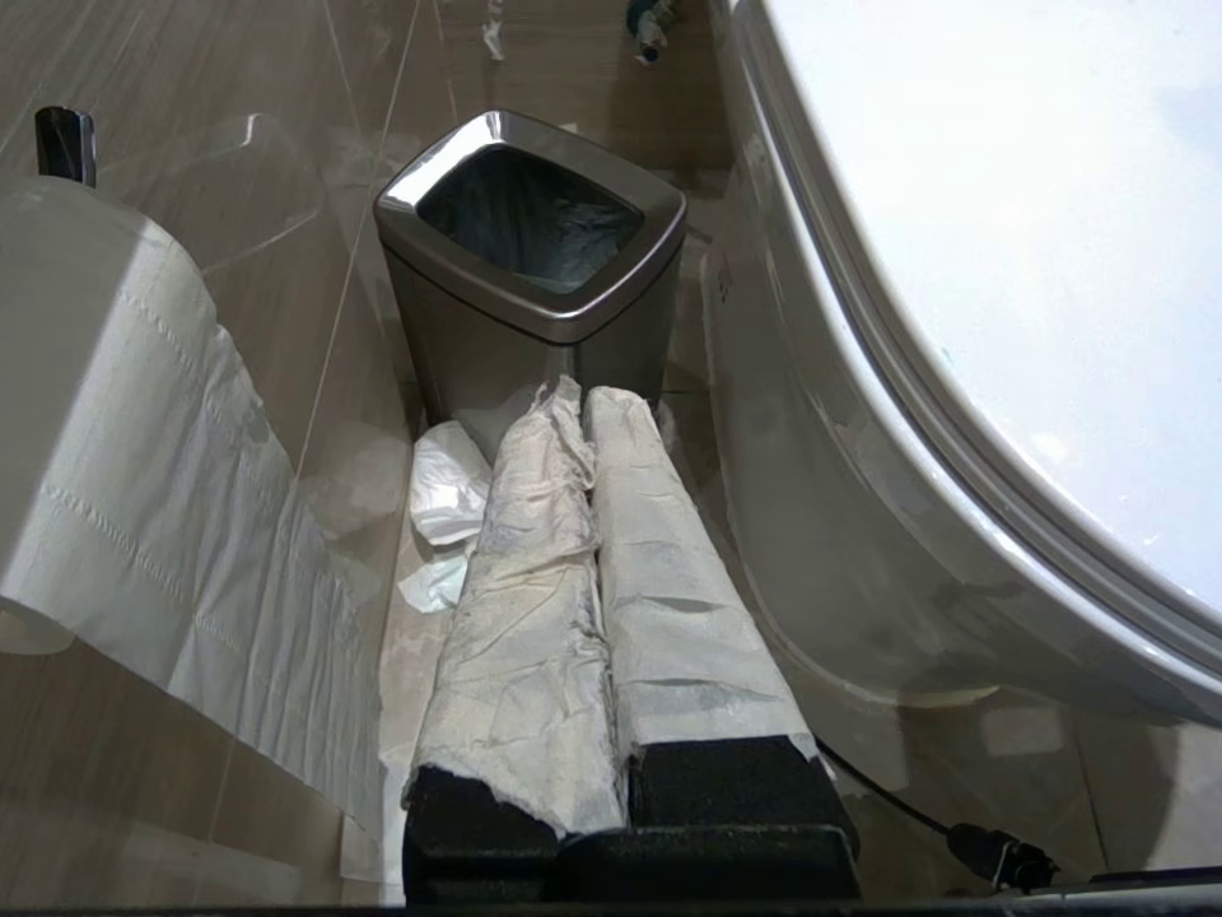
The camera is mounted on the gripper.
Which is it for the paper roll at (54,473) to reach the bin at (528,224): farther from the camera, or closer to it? Farther.
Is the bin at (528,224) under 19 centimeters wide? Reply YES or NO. NO.
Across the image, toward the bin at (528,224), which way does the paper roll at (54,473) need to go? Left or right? Right.
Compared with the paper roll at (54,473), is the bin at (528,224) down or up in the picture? Up.
